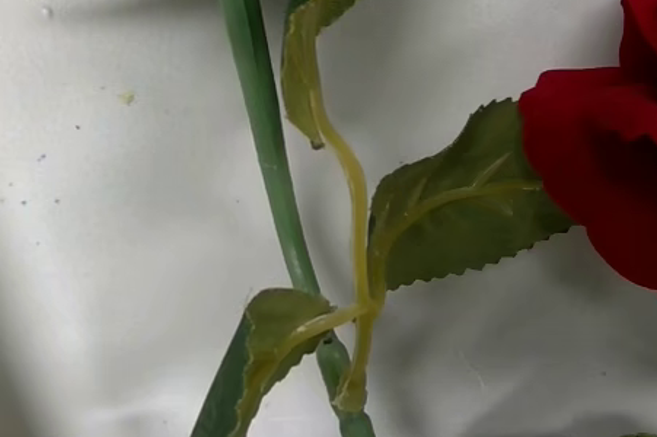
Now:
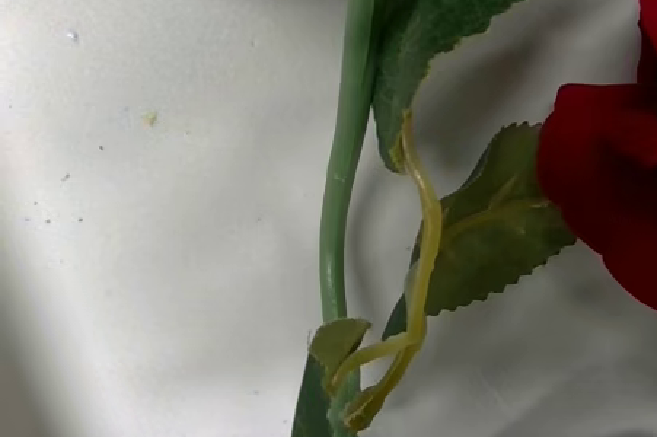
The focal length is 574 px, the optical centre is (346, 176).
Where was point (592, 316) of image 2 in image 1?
[573, 299]
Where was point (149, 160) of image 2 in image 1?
[126, 141]
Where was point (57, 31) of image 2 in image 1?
[32, 8]
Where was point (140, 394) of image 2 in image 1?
[119, 377]
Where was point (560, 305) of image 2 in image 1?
[541, 287]
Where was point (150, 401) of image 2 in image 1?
[129, 384]
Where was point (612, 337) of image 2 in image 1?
[593, 319]
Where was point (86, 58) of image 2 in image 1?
[62, 37]
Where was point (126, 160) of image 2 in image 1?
[102, 141]
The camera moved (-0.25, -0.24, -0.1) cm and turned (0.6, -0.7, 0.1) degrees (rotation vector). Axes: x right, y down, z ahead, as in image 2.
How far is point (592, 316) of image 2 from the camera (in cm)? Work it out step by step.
Match in image 1: (573, 299)
Lens distortion: small
With the camera's turn undone = (573, 299) rotated by (-0.6, 0.7, -0.1) degrees = (582, 306)
Parallax in x = 582 - 592 = -10 px
Pixels from centre = 582 - 346 = 236 px
Depth = (focal length * move right - pixels from centre * move ahead) / parallax = (574 * (-0.25) - 236 * (-0.1)) / (-10) = (-143.5 - (-23.6)) / (-10) = -119.9 / (-10) = 12.0 cm
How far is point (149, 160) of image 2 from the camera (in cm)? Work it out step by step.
Match in image 1: (126, 141)
Lens distortion: small
With the camera's turn undone = (126, 141) rotated by (-0.6, 0.7, -0.1) degrees = (134, 148)
Parallax in x = 134 - 149 = -15 px
Pixels from centre = 134 - 346 = -212 px
Depth = (focal length * move right - pixels from centre * move ahead) / parallax = (574 * (-0.25) - (-212) * (-0.1)) / (-15) = (-143.5 - 21.2) / (-15) = -164.7 / (-15) = 11.0 cm
